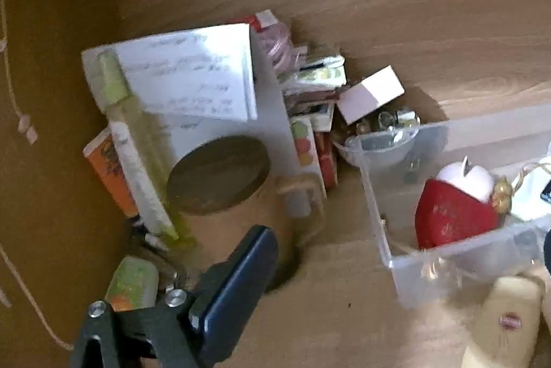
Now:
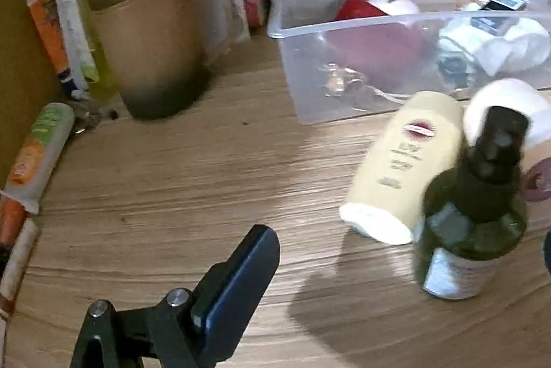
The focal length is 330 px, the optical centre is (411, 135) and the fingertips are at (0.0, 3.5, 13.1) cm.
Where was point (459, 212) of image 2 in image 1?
out of view
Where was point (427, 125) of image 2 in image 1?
[515, 316]
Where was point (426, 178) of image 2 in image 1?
[519, 363]
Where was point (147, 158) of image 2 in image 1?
[259, 340]
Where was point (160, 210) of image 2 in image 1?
out of view
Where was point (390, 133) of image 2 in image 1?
[486, 325]
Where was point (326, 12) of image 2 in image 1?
[398, 171]
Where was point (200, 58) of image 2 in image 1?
[293, 240]
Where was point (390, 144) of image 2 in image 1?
[488, 336]
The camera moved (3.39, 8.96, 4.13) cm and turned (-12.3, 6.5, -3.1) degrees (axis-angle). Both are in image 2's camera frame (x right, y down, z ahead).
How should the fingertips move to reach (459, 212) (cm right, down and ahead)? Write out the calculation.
In image 1: out of view, so can't triangulate
Depth by eye ≈ 10.6 cm
Right of the camera = (x − centre x) × depth / focal length = (459 − 411) × 10.6 / 330 = 1.5 cm
Down from the camera = (y − centre y) × depth / focal length = (212 − 135) × 10.6 / 330 = 2.5 cm
Offset = (right, down, depth) − fingertips = (1.5, 2.5, 10.6) − (0.0, 3.5, 13.1) = (1.5, -1.0, -2.5) cm
Between the fingers? maybe
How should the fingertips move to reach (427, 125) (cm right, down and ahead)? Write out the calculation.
In image 1: (515, 316)
Lens distortion: too large to triangulate
Depth by eye ≈ 18.6 cm
Right of the camera = (x − centre x) × depth / focal length = (427 − 411) × 18.6 / 330 = 0.9 cm
Down from the camera = (y − centre y) × depth / focal length = (125 − 135) × 18.6 / 330 = -0.6 cm
Offset = (right, down, depth) − fingertips = (0.9, -0.6, 18.6) − (0.0, 3.5, 13.1) = (0.9, -4.1, 5.5) cm
Between the fingers? no
